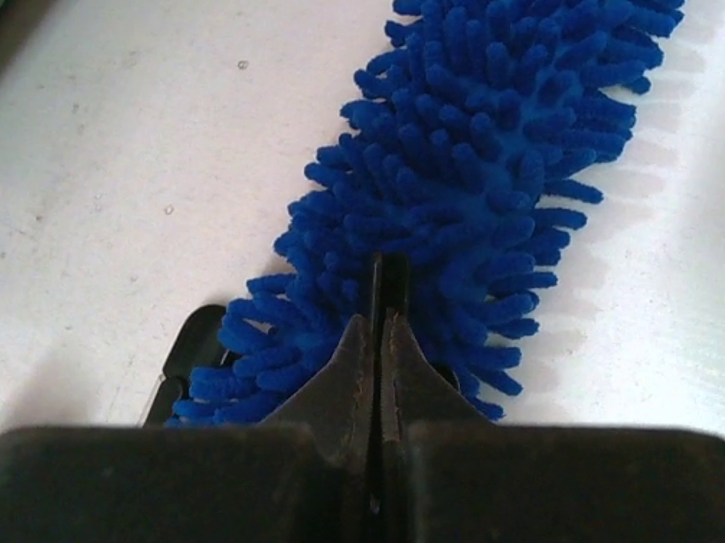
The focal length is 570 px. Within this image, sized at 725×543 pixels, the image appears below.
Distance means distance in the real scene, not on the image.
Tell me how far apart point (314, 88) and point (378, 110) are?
63 millimetres

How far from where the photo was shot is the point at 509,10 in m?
0.18

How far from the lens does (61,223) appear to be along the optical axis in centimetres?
27.9

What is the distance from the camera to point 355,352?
0.12m

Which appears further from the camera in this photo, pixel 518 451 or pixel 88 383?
pixel 88 383

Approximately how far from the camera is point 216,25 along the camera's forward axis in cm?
28.3

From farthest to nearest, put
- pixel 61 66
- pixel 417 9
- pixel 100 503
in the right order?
pixel 61 66 > pixel 417 9 > pixel 100 503

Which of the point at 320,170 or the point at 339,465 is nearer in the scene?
the point at 339,465

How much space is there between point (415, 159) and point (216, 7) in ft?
0.55

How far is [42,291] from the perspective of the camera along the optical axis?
0.27 metres

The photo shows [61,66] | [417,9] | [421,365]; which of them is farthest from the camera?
[61,66]

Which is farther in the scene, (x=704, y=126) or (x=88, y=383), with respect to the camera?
(x=88, y=383)

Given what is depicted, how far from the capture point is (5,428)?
254mm

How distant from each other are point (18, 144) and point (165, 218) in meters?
0.12

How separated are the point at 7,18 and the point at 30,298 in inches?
7.56

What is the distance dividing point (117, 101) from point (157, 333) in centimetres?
13.0

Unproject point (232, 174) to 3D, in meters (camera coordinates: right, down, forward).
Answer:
(-0.057, -0.043, 0.251)

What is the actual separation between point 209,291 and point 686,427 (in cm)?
18.0

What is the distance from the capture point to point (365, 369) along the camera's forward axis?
0.11 metres

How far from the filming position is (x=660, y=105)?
0.19 m

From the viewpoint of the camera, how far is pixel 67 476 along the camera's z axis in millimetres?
33

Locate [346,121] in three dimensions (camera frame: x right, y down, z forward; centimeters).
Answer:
(-0.7, -6.3, 23.9)

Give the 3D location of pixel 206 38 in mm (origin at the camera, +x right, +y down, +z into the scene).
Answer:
(-78, -117, 282)
